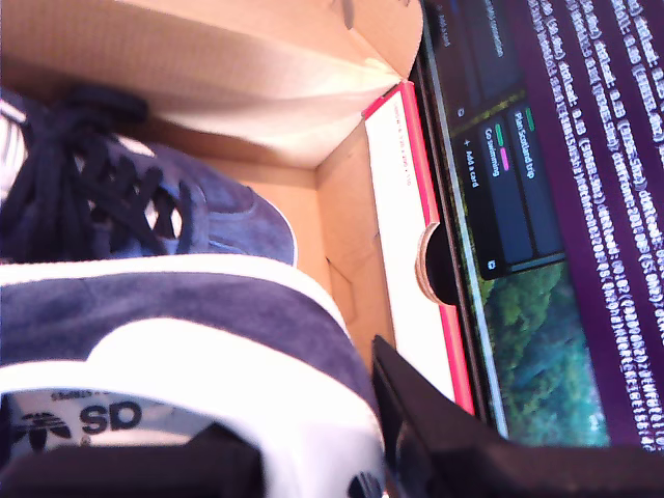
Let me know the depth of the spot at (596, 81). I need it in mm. That's 188 mm.
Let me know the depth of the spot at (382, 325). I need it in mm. That's 261 mm.
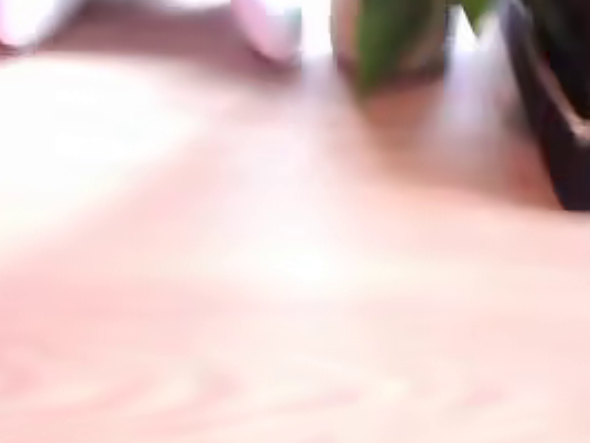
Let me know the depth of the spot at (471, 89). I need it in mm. That's 481 mm.
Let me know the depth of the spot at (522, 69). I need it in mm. That's 451 mm.
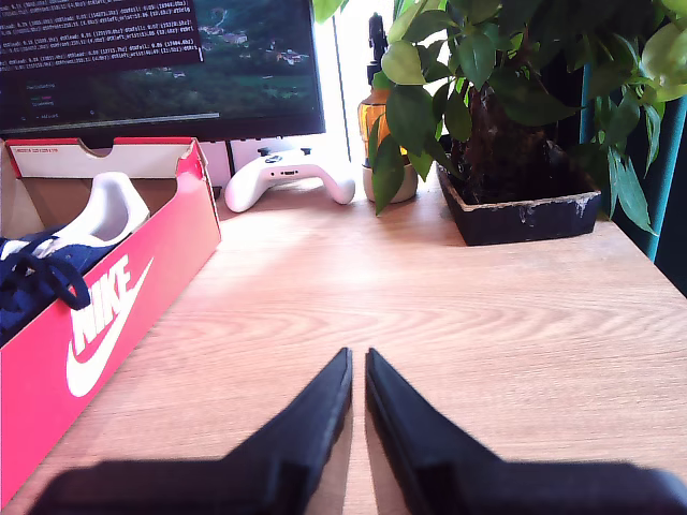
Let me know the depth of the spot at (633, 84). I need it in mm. That's 362 mm.
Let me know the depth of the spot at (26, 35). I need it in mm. That's 448 mm.
